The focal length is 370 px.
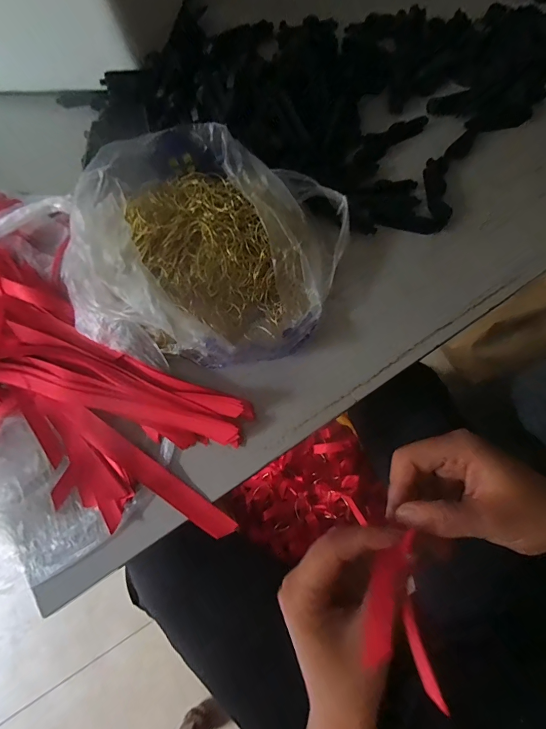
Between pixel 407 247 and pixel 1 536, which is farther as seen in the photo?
pixel 407 247

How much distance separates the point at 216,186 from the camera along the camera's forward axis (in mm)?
350

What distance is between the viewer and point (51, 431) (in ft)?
1.08

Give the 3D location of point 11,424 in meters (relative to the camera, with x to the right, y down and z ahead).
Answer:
(-0.233, 0.054, 0.329)

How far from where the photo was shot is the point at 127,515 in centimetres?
30.7

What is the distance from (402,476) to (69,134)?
1.758 feet

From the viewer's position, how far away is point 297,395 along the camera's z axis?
13.28 inches

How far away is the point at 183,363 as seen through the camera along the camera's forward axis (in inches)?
13.44

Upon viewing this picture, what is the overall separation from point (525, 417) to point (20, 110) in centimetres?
76.2

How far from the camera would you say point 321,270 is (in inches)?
13.58

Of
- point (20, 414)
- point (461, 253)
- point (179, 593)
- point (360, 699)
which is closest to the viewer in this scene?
point (360, 699)

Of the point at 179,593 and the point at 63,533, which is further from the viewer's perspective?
the point at 179,593

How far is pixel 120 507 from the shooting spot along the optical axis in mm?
309

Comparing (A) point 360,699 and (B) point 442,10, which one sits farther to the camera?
(B) point 442,10

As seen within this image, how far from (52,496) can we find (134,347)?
0.14 m

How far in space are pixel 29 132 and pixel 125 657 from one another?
3.129 feet

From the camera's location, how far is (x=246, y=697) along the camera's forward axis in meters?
0.39

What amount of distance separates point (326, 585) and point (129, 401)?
0.704 feet

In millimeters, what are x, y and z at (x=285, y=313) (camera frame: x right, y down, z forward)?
(12, -50, 360)

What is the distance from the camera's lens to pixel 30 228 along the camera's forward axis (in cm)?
39.7

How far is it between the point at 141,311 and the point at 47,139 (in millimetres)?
343

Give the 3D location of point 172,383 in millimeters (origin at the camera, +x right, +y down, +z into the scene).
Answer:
(-91, 17, 332)

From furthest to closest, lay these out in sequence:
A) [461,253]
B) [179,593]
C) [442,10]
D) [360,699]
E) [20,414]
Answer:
[442,10] > [179,593] > [461,253] > [20,414] > [360,699]
